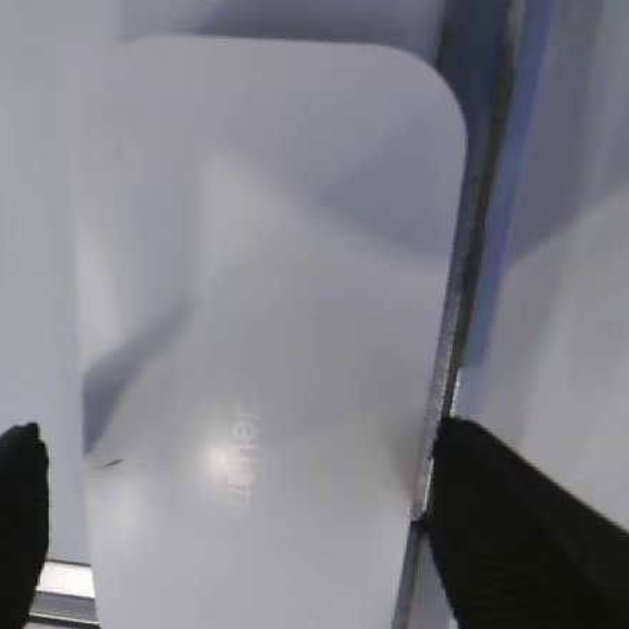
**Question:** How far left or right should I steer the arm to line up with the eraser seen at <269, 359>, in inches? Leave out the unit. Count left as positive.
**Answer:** -0.2

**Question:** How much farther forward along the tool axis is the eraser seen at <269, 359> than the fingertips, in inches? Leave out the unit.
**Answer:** 0.2

